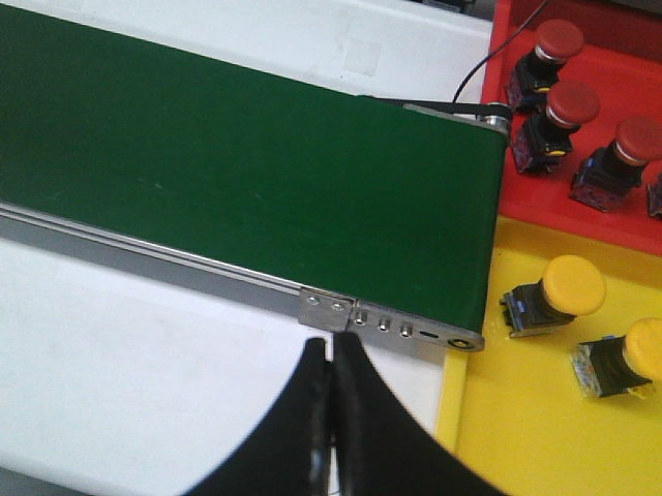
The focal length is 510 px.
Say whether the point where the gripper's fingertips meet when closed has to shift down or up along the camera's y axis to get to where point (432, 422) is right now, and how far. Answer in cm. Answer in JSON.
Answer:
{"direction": "down", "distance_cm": 9.2}

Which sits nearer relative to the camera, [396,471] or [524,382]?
[396,471]

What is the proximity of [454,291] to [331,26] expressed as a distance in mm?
306

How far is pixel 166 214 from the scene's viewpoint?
0.314 metres

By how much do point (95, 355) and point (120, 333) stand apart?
2.1cm

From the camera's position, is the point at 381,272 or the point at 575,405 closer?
the point at 381,272

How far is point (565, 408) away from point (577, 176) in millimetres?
184

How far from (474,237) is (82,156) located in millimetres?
255

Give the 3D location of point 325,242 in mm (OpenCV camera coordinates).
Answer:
(-1, 4, 315)

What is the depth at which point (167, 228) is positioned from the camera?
12.22 inches

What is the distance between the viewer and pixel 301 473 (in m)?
0.064

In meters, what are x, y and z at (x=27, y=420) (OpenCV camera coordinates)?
(-0.189, 0.116, 0.324)

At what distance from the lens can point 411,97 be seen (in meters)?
0.461

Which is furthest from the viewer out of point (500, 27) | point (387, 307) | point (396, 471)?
point (500, 27)

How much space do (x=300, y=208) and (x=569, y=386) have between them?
225mm

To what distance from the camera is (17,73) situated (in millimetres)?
350

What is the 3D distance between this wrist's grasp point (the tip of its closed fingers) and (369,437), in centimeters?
4.4

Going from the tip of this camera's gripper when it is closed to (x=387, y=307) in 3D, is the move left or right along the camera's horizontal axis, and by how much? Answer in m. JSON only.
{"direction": "right", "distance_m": 0.032}

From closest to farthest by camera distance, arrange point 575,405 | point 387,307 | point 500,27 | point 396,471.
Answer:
point 396,471 → point 387,307 → point 575,405 → point 500,27

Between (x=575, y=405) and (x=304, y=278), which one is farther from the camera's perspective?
(x=575, y=405)

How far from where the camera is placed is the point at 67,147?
32.9 centimetres

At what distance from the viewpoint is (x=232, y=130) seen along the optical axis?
1.132 ft

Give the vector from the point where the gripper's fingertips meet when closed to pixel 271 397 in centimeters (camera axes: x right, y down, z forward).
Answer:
(-4.0, 7.6, 22.4)

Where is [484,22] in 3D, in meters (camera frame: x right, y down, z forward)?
(0.155, -0.212, 0.508)

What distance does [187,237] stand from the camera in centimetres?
30.9

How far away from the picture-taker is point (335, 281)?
0.305 m

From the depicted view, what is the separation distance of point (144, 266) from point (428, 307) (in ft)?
0.678
